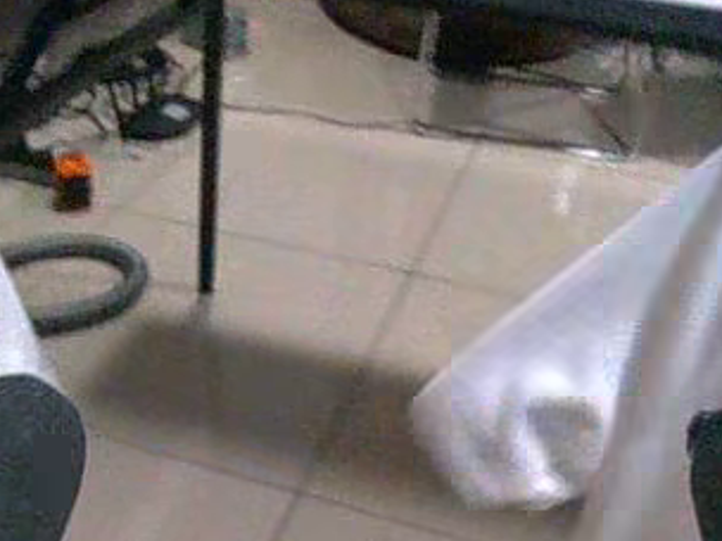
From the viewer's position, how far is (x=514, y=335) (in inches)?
15.79

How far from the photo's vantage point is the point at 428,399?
16.46 inches

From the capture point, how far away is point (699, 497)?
100 mm

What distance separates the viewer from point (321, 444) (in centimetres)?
119.9

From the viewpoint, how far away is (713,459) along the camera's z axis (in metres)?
0.097

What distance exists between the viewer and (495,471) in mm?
405

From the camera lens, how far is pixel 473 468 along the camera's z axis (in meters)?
0.408
